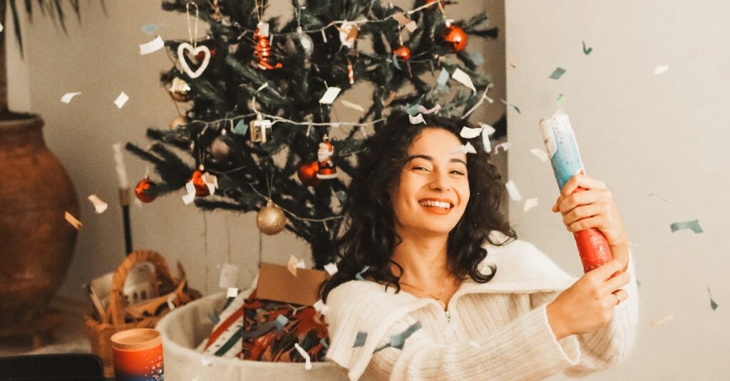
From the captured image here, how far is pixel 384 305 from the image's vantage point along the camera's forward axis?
1485 mm

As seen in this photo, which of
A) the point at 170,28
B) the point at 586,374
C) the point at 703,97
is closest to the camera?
the point at 586,374

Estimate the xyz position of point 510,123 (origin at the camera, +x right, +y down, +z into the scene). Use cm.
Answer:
(38, -17, 211)

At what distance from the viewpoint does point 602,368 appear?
4.89ft

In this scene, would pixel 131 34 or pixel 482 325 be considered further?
pixel 131 34

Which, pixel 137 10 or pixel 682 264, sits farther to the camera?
pixel 137 10

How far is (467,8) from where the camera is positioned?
7.78 ft

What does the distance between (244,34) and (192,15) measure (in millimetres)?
277

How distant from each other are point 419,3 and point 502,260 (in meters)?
0.67

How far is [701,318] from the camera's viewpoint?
1.90m

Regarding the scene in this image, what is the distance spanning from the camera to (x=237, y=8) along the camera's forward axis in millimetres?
1900

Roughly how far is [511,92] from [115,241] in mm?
2213

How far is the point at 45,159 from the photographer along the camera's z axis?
3201 mm

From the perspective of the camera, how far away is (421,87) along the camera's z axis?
6.45 ft

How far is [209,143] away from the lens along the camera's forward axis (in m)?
1.97

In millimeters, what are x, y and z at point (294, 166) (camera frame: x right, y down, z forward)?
(-174, -59, 1981)

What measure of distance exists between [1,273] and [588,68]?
7.71ft

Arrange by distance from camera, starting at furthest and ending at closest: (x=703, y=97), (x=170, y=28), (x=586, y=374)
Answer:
(x=170, y=28)
(x=703, y=97)
(x=586, y=374)

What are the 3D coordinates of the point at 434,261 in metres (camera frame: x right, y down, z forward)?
(0.14, 0.14, 1.62)

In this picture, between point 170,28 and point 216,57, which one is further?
point 170,28

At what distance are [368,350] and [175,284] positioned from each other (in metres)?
1.42

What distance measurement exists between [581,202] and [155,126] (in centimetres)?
235

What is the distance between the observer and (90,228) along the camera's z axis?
3.76 m
